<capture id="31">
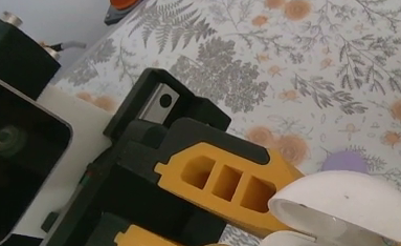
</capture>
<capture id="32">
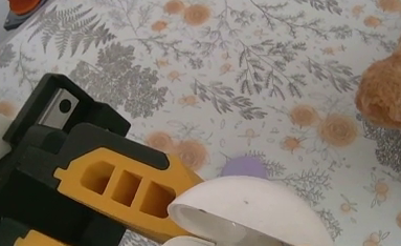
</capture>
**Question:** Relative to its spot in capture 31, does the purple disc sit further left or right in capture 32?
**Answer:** Left

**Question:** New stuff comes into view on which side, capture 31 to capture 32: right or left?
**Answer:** Right

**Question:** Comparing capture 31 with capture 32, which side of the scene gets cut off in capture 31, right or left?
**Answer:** Right

